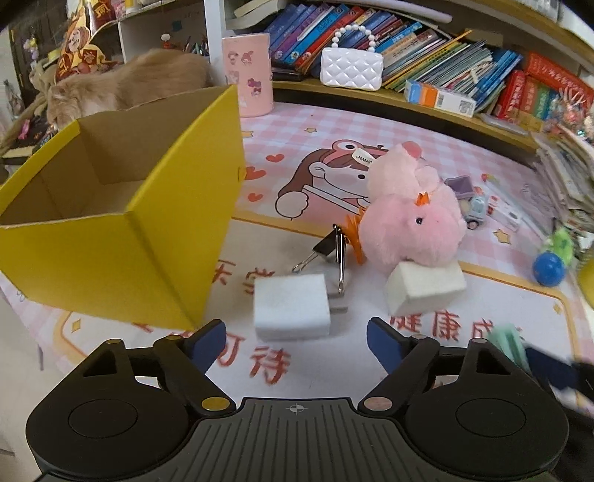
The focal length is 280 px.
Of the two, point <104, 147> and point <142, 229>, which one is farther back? point <104, 147>
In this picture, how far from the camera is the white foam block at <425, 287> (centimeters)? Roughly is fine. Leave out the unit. 18
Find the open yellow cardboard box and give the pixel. <111, 230>
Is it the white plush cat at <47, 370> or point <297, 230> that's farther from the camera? not in the image
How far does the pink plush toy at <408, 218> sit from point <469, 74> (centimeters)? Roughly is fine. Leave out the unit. 52
